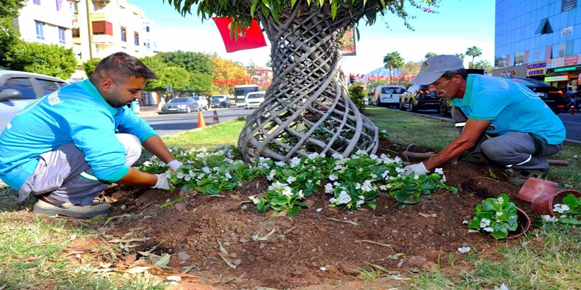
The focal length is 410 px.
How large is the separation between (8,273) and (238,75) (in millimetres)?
72203

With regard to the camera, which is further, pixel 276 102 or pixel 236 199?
pixel 276 102

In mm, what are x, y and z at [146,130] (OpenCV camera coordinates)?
(-1258, -124, 3590)

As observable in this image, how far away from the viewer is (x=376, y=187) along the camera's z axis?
8.64ft

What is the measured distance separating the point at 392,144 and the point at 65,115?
3.52 m

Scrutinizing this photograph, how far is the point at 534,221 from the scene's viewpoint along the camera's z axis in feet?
7.82

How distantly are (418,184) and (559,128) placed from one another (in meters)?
1.67

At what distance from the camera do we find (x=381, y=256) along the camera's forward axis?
217cm

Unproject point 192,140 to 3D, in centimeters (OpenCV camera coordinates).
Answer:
(-190, -10, 796)

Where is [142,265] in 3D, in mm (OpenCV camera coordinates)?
(-741, 605, 2066)

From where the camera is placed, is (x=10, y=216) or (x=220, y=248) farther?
(x=10, y=216)

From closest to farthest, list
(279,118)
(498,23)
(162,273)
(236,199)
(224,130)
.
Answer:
1. (162,273)
2. (236,199)
3. (279,118)
4. (224,130)
5. (498,23)

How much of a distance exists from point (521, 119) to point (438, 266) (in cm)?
199

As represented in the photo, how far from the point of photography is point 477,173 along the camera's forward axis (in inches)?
128

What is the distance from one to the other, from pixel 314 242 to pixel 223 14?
216 centimetres

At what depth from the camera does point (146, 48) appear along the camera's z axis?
6094cm

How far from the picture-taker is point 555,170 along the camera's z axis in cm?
409

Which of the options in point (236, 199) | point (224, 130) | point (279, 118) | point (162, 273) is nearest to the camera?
point (162, 273)

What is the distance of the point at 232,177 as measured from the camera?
296cm

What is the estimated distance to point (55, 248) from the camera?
6.95 ft

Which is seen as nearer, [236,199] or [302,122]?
[236,199]

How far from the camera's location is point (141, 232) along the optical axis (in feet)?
8.26

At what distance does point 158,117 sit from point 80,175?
2358cm
